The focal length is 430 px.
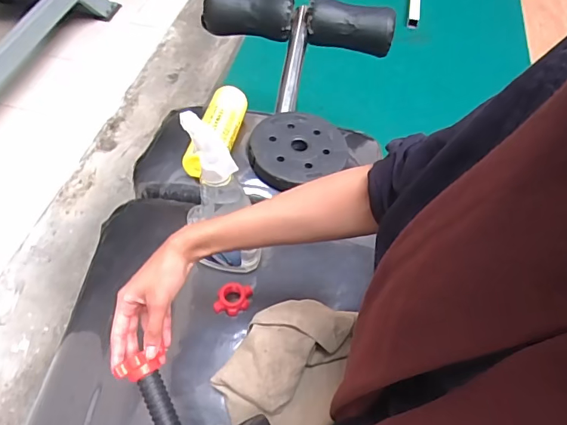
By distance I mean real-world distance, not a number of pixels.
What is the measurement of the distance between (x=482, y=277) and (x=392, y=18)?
108.9 cm

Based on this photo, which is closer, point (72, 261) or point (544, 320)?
point (544, 320)

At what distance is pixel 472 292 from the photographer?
189 mm

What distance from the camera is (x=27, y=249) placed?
1304mm

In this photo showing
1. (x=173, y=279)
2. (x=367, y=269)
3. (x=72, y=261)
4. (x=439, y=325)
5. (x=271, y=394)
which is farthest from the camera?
(x=72, y=261)

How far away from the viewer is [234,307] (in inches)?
22.34

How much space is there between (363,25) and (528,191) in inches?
43.10

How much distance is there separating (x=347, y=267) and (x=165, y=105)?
125.3cm

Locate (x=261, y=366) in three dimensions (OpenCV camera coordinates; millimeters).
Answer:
(-25, 178, 497)

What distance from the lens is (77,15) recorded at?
7.009ft

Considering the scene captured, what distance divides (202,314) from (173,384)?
9.1 centimetres

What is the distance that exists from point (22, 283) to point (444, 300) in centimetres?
131.7

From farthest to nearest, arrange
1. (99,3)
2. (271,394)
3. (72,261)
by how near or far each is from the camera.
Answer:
(99,3)
(72,261)
(271,394)

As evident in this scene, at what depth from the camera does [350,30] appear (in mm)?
1139

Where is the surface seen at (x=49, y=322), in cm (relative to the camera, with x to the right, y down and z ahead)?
(-63.7, 30.0, 117.2)

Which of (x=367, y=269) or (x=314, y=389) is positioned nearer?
(x=314, y=389)

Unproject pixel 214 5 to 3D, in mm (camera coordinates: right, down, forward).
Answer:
(-180, -539, 1120)

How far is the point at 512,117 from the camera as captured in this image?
0.246 m

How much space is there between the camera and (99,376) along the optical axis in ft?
1.772

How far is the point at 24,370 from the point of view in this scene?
1092mm

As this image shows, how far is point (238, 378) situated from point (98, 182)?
111.5 centimetres

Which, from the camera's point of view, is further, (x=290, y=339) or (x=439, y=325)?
(x=290, y=339)

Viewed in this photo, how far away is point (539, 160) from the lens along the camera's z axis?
0.535ft
